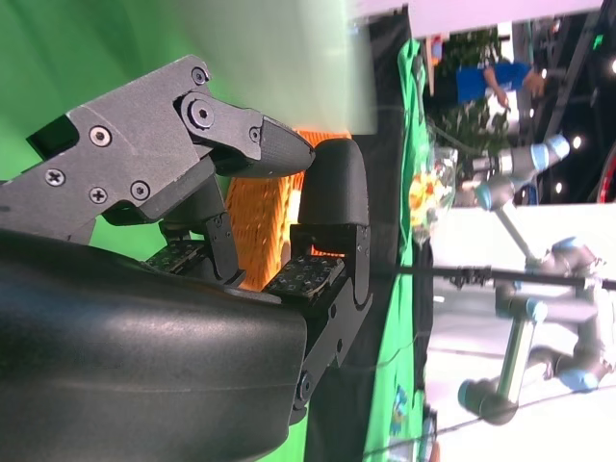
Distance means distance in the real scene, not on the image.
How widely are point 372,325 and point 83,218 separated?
0.868 metres

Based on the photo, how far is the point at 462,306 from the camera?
1.610 meters

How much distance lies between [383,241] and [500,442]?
1.369 m

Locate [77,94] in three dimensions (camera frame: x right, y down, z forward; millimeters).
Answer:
(-151, -87, 237)

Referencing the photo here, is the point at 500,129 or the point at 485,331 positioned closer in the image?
the point at 485,331

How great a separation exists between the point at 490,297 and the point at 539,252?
270 millimetres

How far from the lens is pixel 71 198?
3.13 inches

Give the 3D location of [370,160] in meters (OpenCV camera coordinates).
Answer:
(0.159, -0.196, 1.054)

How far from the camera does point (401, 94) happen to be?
3.570ft

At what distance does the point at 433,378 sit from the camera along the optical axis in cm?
182.1

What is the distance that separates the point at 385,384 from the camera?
0.848 metres

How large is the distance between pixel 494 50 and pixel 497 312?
3892 millimetres

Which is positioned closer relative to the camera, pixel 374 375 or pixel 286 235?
pixel 286 235

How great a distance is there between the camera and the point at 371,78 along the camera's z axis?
1.142 m

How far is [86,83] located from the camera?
243 mm

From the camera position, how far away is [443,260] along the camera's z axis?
193.4 cm

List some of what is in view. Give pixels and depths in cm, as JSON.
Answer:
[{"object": "basket", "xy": [261, 217], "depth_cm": 34.7}]

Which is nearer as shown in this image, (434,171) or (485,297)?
(434,171)
